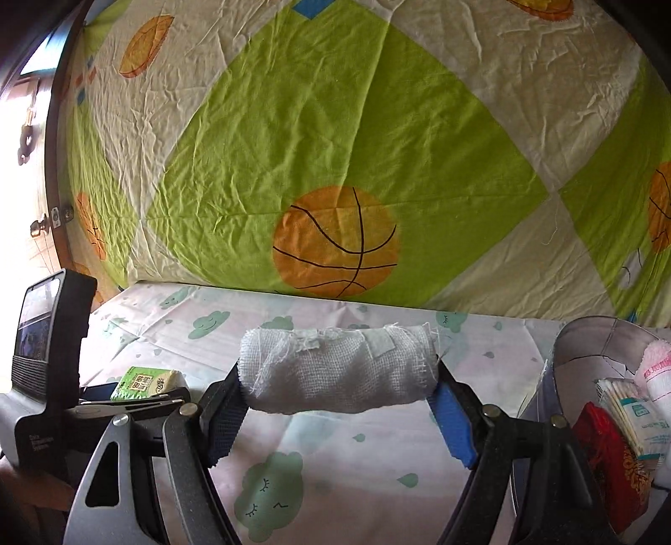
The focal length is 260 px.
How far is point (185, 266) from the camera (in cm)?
35.1
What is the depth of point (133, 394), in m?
0.156
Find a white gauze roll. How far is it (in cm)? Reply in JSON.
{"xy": [338, 371], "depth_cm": 8.8}
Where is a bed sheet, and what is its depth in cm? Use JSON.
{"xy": [336, 470], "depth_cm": 14.3}
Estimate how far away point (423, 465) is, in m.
0.141
